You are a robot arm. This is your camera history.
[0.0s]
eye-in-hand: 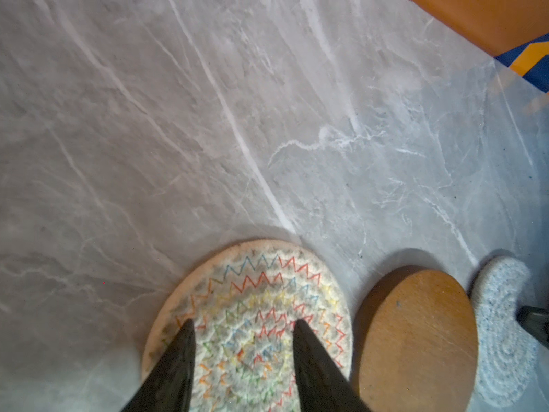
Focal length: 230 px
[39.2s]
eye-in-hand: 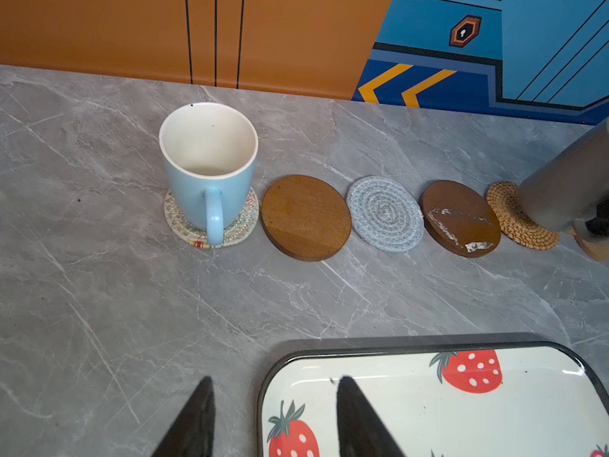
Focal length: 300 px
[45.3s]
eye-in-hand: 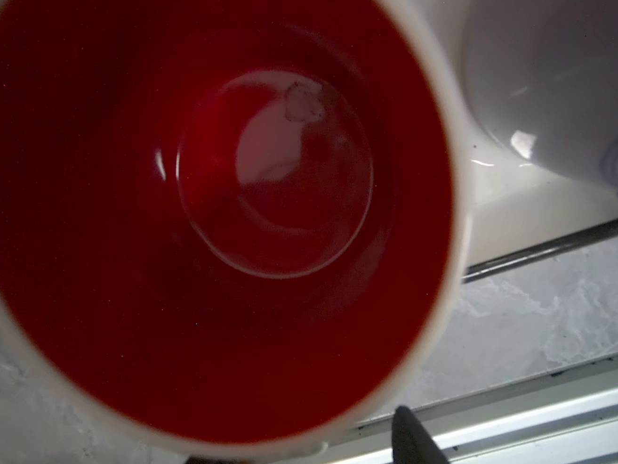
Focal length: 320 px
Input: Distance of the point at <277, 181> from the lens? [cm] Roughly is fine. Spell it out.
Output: twelve centimetres
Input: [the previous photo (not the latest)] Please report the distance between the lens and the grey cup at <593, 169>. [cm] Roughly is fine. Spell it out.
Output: thirty-five centimetres
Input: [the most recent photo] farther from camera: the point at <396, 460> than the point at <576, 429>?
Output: nope
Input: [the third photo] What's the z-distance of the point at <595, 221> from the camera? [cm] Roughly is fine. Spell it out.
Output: thirteen centimetres
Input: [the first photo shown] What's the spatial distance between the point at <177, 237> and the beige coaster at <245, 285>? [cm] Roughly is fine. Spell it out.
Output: four centimetres
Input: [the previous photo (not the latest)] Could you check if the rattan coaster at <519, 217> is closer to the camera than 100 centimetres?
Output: yep
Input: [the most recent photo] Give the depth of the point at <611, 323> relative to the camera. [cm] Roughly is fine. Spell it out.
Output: fourteen centimetres
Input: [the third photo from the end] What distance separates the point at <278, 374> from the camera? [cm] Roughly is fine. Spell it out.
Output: eleven centimetres
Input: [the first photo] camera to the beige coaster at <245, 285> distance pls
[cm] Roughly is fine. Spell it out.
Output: eleven centimetres
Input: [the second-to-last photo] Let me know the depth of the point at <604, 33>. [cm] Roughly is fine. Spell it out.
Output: fifty-three centimetres
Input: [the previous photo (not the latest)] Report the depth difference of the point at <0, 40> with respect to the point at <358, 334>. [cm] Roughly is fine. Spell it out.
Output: five centimetres
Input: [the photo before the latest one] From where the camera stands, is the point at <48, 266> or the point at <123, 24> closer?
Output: the point at <48, 266>
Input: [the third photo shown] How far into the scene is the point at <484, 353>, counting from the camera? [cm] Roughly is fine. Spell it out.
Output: fifteen centimetres
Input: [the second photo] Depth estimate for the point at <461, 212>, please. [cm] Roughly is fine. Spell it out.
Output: forty-two centimetres
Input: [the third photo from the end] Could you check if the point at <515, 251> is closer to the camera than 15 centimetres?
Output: nope
